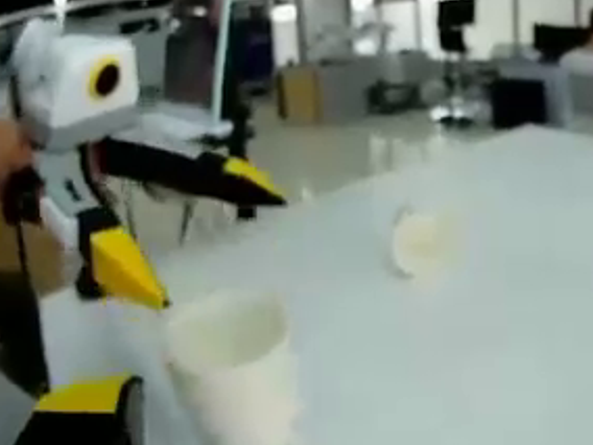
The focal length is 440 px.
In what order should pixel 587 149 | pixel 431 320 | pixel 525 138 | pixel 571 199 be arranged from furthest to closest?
pixel 525 138 → pixel 587 149 → pixel 571 199 → pixel 431 320

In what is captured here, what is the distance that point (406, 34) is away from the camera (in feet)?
17.795

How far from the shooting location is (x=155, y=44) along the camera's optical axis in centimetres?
555.1

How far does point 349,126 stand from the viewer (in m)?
5.264

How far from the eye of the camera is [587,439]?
219 millimetres

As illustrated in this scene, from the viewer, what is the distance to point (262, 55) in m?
5.750

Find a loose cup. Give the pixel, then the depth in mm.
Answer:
[422,241], 470 mm

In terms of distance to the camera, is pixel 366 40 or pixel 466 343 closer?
pixel 466 343

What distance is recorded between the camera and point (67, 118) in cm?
23.6

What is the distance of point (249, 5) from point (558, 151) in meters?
5.607

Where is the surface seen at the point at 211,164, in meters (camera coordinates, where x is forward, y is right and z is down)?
(0.300, -0.059, -0.039)

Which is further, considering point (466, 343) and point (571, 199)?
point (571, 199)

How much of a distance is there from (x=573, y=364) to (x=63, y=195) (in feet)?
1.231

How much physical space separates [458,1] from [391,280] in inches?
177.14

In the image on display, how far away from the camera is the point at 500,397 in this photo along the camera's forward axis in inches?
10.98

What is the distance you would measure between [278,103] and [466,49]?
251.5 centimetres

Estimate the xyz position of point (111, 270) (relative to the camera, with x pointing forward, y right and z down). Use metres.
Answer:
(0.209, -0.094, 0.025)

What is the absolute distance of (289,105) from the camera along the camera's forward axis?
551.5 cm
